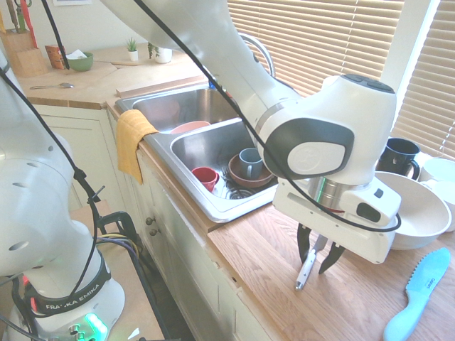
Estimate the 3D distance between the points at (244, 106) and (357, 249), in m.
0.274
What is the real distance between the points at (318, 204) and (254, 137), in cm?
15.1
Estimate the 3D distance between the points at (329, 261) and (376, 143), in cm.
23.5
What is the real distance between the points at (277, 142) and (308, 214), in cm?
19.3
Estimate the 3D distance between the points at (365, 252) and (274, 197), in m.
0.168
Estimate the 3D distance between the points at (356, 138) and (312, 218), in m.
0.172
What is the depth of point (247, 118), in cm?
41.4
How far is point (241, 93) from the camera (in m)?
0.410
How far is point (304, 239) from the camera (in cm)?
50.5
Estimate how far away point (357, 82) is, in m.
0.326
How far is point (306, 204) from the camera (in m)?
0.468
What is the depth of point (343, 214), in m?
0.424
